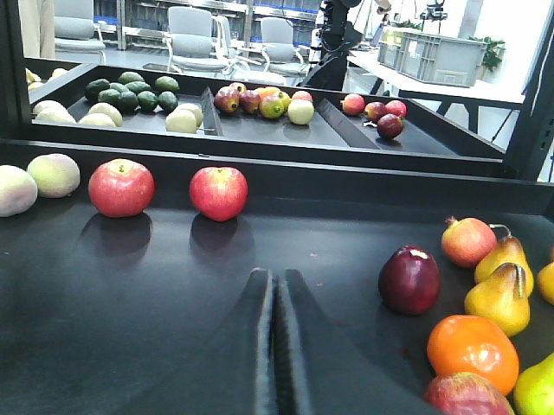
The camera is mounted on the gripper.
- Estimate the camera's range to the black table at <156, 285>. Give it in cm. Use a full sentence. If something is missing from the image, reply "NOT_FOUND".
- From the lens, the black table at <156, 285> is about 55.6 cm away.
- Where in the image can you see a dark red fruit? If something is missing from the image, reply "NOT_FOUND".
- <410, 278>
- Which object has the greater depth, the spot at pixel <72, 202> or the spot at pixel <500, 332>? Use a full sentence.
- In this photo, of the spot at pixel <72, 202> and the spot at pixel <500, 332>, the more distant one is the spot at pixel <72, 202>.
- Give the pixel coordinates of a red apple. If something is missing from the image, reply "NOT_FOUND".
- <121, 188>
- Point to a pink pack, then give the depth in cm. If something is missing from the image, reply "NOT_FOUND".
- NOT_FOUND
